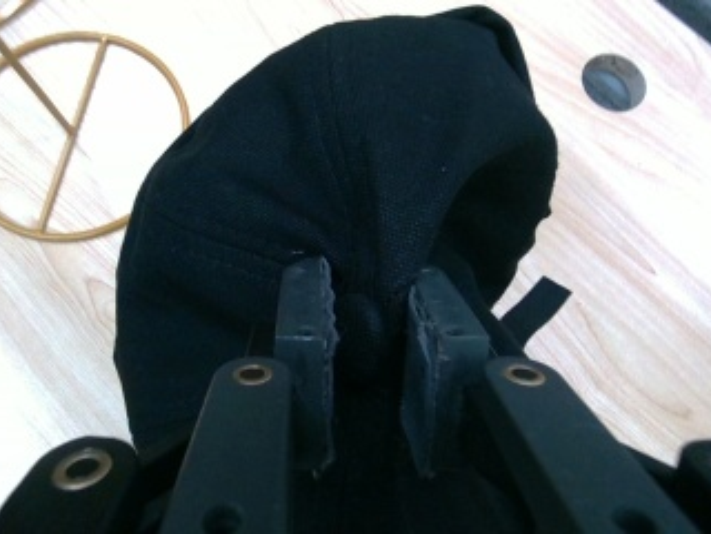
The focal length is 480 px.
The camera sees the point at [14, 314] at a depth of 0.290 m.
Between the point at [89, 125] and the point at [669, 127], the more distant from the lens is the point at [669, 127].
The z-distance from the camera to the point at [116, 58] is 0.338 m.
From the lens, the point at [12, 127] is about 0.316 m away.
